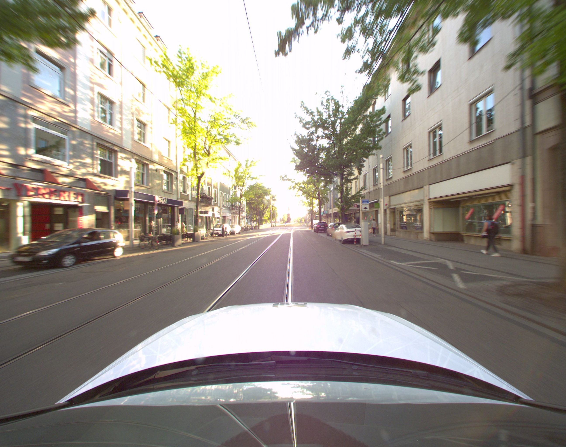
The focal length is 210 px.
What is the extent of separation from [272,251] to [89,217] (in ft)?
42.7

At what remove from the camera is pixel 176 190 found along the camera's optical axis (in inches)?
989

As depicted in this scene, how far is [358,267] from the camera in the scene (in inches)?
290

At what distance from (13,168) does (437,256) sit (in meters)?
20.4

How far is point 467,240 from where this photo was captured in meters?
12.2

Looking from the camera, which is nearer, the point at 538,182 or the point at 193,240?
the point at 538,182

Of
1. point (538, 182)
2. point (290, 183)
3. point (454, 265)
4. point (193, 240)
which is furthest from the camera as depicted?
point (290, 183)

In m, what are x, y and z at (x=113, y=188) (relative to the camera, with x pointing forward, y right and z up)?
(16.26, -13.33, 2.56)

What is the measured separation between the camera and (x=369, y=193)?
83.5 ft

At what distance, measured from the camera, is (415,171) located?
52.0ft

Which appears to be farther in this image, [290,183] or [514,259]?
[290,183]

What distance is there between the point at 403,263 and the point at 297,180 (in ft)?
108

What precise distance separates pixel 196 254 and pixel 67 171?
1019 centimetres

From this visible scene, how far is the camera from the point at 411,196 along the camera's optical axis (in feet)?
54.4

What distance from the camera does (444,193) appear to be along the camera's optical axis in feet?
42.4

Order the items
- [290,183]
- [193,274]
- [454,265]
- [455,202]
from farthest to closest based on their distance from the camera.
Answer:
[290,183] > [455,202] > [454,265] > [193,274]

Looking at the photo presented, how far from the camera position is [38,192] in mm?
11463

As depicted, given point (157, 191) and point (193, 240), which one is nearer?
point (193, 240)

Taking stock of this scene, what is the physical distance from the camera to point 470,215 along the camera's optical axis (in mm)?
14430

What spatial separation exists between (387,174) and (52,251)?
76.4 feet

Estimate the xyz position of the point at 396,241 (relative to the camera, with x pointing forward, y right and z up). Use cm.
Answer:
(1544, 795, -135)

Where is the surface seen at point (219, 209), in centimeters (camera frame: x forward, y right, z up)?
(3957, -1256, 237)

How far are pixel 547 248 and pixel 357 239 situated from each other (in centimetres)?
928
